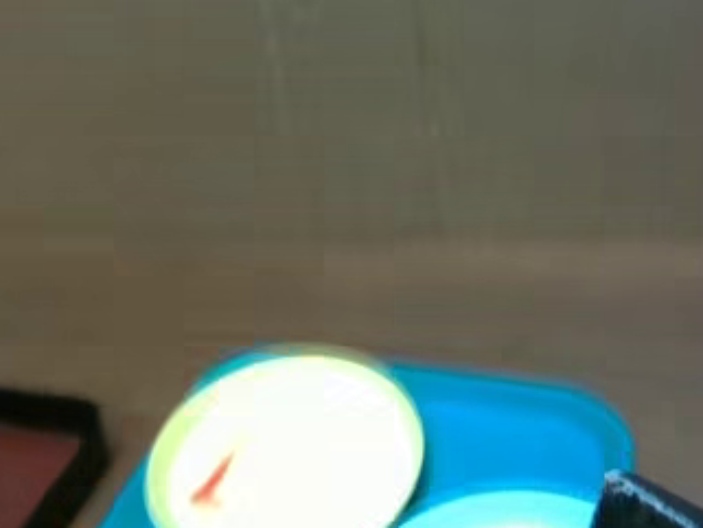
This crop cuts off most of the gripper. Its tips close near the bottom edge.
With respect to the gripper tips, the lateral displacement of the plate located at <290, 445> is 0.027 m right.
